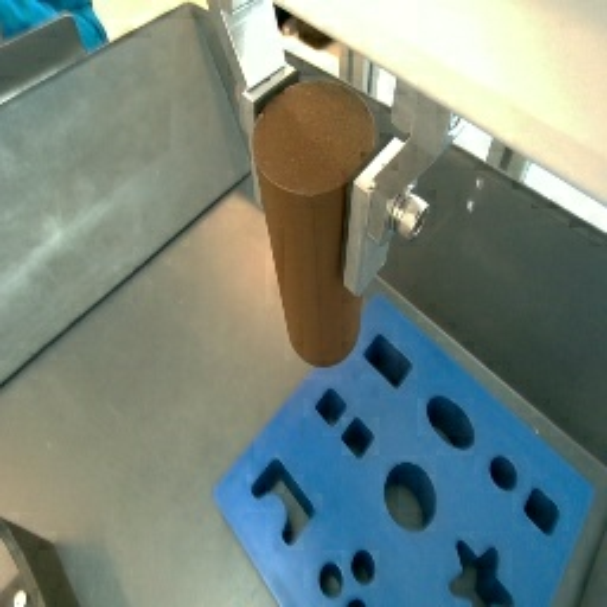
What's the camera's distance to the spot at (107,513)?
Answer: approximately 36.6 cm
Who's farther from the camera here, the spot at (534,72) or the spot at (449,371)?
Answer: the spot at (449,371)
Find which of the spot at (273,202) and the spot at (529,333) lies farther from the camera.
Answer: the spot at (529,333)
